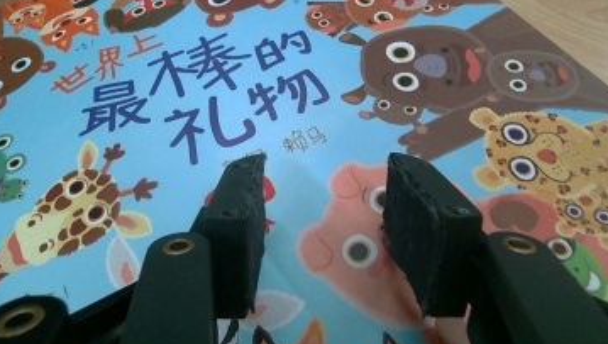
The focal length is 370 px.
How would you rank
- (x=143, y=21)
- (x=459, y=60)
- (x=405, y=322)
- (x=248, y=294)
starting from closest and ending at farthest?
(x=248, y=294) → (x=405, y=322) → (x=459, y=60) → (x=143, y=21)

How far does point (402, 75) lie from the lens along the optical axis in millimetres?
141

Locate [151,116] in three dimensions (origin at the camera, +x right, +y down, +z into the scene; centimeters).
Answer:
(-6.0, -2.2, 14.3)

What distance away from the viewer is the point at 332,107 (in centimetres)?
13.6

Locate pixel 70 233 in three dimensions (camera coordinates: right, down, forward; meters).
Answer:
(-0.078, 0.020, 0.120)

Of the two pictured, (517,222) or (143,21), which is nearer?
(517,222)

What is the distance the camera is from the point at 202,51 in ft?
0.524

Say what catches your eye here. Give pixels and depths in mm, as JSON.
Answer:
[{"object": "cover", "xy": [192, 94], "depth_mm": 147}]

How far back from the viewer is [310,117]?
5.31 inches

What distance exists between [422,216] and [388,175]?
0.019m

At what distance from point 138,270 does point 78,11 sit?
0.152 metres

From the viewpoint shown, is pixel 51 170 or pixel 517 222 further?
pixel 51 170

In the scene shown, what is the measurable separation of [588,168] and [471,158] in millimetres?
34

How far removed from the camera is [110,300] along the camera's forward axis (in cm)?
6.4

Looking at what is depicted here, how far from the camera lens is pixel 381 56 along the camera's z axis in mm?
147

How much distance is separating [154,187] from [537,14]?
0.194 m

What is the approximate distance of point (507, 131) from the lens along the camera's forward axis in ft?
0.407

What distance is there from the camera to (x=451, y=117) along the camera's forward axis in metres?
0.129
